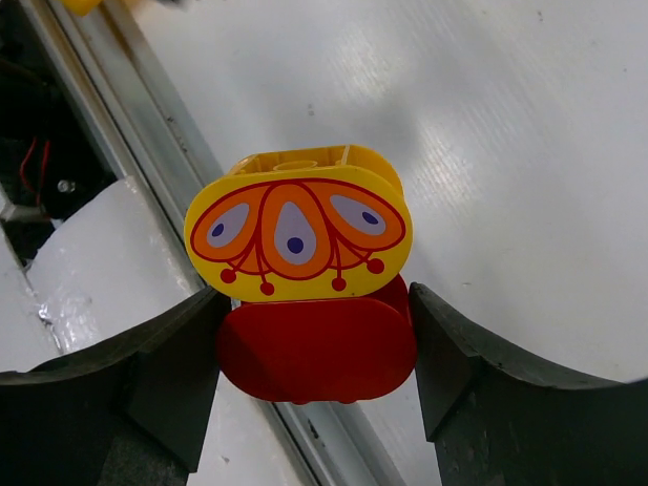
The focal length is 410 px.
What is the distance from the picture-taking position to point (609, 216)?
0.808ft

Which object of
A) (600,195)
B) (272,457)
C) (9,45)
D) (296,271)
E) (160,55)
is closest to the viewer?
(296,271)

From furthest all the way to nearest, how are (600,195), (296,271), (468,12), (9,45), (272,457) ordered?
(9,45)
(272,457)
(468,12)
(600,195)
(296,271)

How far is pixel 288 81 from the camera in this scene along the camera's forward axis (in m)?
0.304

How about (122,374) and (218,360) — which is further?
(218,360)

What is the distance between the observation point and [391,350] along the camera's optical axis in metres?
0.120

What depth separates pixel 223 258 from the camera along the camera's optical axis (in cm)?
11.5

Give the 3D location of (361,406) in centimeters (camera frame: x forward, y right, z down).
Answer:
(29.3, 2.7, 11.7)

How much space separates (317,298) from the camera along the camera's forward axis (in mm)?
118

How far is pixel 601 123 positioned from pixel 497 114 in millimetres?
61

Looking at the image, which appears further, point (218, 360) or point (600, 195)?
point (600, 195)

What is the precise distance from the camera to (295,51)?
30.2 cm

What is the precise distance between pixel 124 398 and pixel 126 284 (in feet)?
0.956

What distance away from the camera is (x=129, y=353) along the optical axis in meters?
0.084

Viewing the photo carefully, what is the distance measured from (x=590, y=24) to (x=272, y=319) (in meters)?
0.272

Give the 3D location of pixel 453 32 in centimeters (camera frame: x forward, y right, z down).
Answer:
(27.1, 8.6, -14.1)

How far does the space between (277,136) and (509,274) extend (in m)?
0.189

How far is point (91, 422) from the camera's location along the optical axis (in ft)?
0.216

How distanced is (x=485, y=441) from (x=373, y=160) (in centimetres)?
8.4

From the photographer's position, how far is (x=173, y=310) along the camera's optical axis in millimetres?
114

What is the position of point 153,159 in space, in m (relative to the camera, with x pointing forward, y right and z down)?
(0.351, -0.144, -0.071)

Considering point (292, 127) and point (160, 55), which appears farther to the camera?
point (160, 55)

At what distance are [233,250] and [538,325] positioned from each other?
0.730ft
